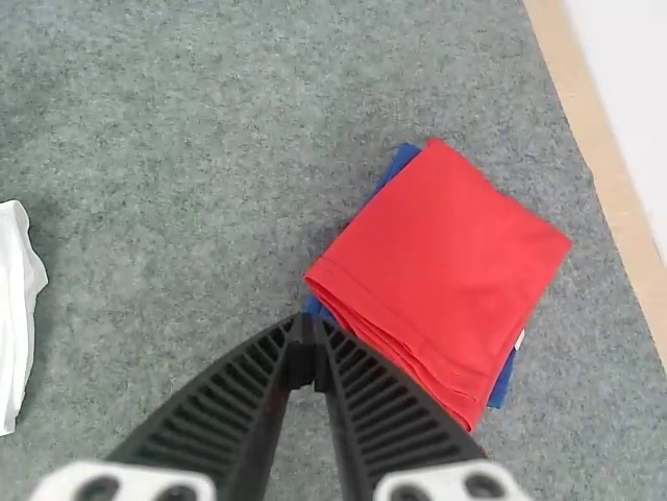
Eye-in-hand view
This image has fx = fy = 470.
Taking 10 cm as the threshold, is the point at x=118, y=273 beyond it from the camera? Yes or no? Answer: yes
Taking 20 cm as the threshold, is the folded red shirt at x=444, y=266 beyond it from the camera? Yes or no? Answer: yes
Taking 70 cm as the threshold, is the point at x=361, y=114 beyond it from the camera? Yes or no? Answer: no
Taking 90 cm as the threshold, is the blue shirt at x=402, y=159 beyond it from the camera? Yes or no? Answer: no
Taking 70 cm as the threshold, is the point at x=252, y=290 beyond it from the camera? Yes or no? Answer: no
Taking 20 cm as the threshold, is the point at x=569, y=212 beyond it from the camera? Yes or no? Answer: yes
